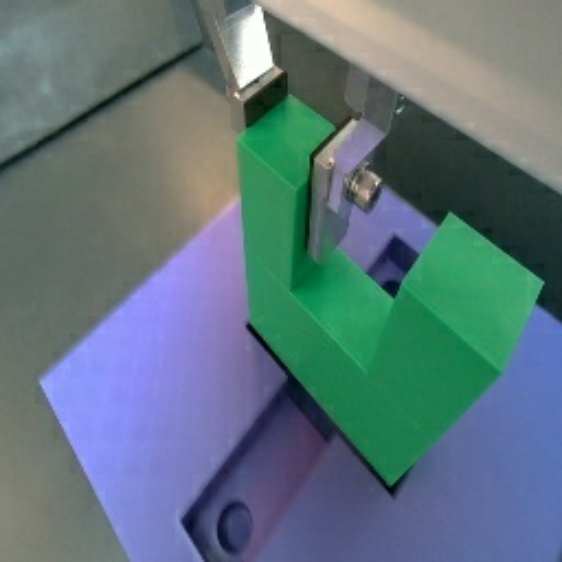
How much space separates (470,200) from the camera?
11.41 inches

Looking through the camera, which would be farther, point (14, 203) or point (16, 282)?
point (14, 203)

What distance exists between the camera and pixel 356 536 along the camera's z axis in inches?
6.12

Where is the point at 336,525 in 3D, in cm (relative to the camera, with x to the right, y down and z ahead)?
(2.9, 8.5, 15.7)

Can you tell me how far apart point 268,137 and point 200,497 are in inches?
5.18

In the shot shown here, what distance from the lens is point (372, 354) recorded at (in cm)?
14.6

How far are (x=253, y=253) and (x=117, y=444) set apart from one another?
0.331 feet

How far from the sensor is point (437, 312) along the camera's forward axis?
10.0 centimetres

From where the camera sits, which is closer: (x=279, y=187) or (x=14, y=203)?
(x=279, y=187)

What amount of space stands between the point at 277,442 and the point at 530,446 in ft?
0.426

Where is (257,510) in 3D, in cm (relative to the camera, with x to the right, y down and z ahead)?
(-0.9, 9.0, 17.8)

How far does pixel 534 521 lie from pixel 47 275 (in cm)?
34.7

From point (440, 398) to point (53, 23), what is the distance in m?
0.449

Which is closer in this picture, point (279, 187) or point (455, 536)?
point (279, 187)

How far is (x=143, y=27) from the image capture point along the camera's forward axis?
1.333 ft

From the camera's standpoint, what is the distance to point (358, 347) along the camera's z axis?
0.485 feet

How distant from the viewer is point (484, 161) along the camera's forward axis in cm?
27.1

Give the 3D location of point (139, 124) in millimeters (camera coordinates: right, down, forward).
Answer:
(-149, -129, 374)

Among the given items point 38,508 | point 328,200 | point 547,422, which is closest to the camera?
point 328,200

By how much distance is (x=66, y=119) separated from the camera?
367 millimetres

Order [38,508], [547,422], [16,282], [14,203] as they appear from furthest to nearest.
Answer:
[14,203], [16,282], [38,508], [547,422]

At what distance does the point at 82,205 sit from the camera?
32.1 cm

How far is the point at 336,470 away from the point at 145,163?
288 millimetres
